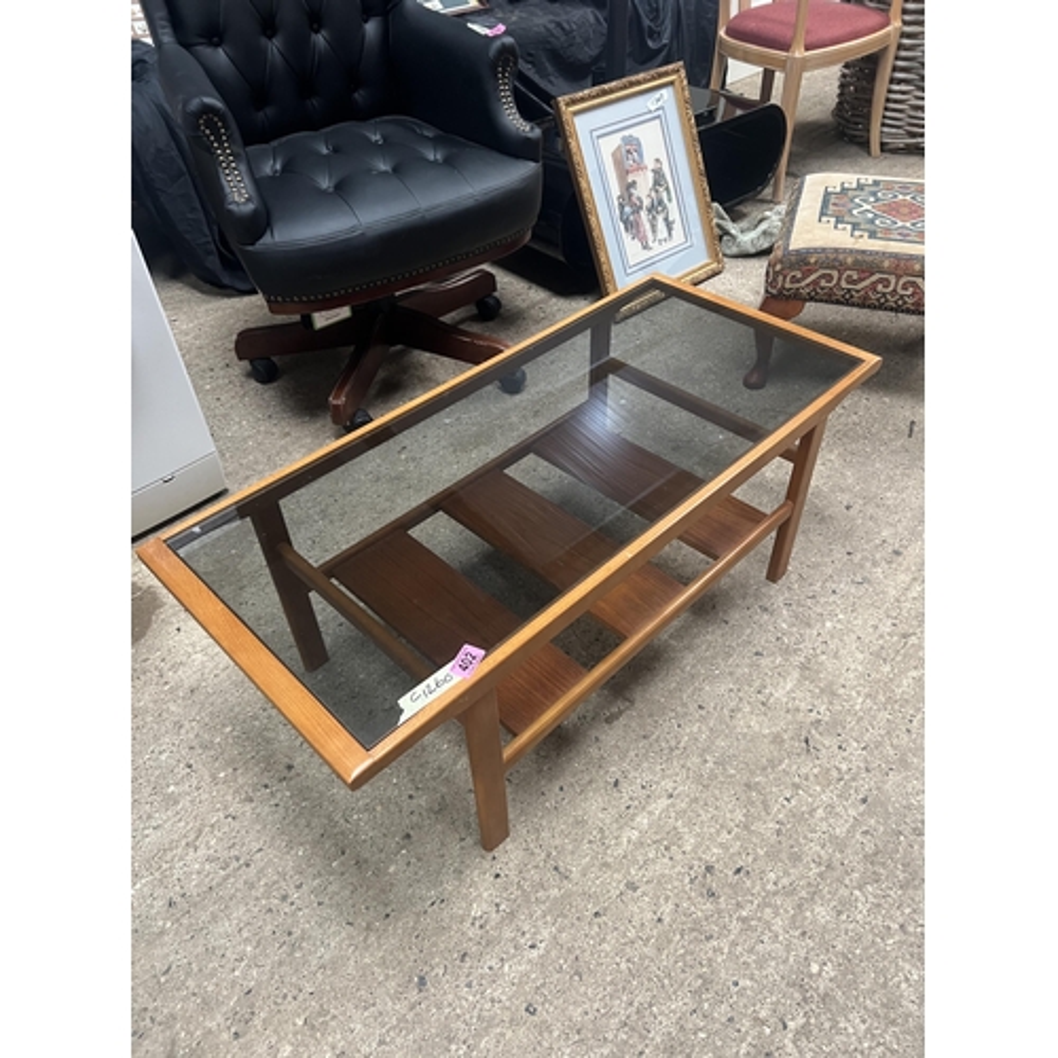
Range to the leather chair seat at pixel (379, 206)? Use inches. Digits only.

74.7

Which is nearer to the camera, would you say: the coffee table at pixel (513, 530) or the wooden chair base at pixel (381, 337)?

coffee table

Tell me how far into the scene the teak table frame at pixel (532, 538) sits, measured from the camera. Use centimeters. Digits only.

150.8

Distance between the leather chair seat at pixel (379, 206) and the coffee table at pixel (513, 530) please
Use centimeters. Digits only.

71.3

